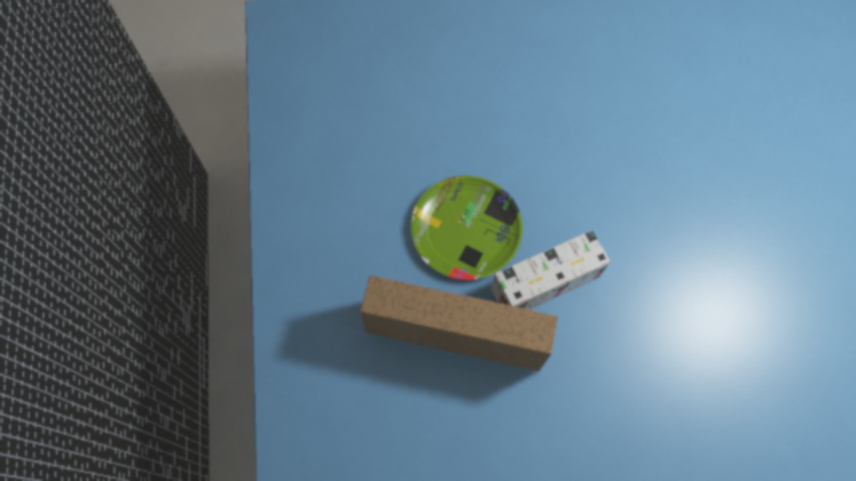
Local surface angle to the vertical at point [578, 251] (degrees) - 90°
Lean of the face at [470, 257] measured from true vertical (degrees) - 90°
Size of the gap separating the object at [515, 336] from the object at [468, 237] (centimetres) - 5 cm
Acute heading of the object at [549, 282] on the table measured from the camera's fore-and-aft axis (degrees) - 63°
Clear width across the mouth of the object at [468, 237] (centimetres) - 15 cm
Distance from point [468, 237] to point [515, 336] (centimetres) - 20 cm
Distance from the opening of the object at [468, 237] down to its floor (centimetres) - 1 cm
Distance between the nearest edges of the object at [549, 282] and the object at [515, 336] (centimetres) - 1 cm
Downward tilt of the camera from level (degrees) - 70°
